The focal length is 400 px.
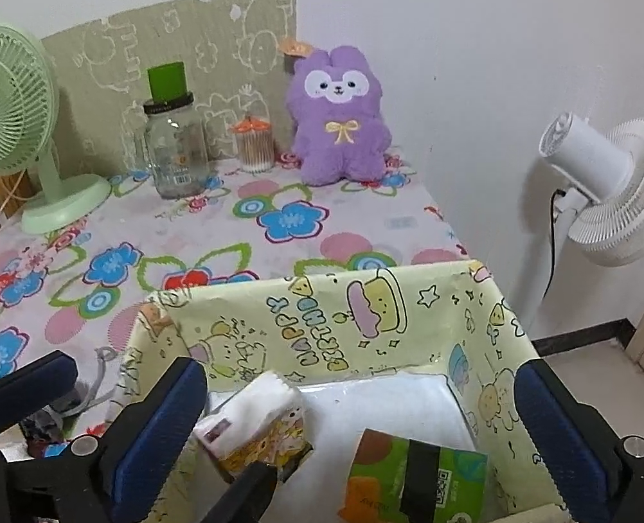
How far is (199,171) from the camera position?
20.98 inches

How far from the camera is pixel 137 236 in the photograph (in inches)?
18.20

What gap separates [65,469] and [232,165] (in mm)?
598

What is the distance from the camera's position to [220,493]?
19.8 centimetres

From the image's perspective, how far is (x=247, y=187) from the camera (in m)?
0.548

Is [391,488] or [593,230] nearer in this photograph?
[391,488]

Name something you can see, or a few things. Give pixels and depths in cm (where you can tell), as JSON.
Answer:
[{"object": "purple plush rabbit", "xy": [340, 121], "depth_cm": 50.7}, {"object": "white-and-yellow tissue pack", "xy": [260, 430], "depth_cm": 16.0}, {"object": "flowered tabletop", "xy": [209, 256], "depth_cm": 41.4}, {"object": "dark band", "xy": [414, 481]}]

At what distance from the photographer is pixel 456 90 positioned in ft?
2.010

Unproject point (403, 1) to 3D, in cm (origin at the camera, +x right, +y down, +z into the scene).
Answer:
(12.0, -41.2, 52.1)

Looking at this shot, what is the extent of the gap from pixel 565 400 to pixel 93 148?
2.489ft

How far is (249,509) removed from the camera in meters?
0.089

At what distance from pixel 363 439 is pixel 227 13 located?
60.1cm

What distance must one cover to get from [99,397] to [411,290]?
252mm

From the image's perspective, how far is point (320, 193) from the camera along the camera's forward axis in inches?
20.31

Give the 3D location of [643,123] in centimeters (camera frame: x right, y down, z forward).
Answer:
(55.9, -24.3, 49.3)

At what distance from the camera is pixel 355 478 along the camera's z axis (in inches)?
7.07

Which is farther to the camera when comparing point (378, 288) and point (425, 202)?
point (425, 202)

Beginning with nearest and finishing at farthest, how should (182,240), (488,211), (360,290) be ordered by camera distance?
(360,290), (182,240), (488,211)
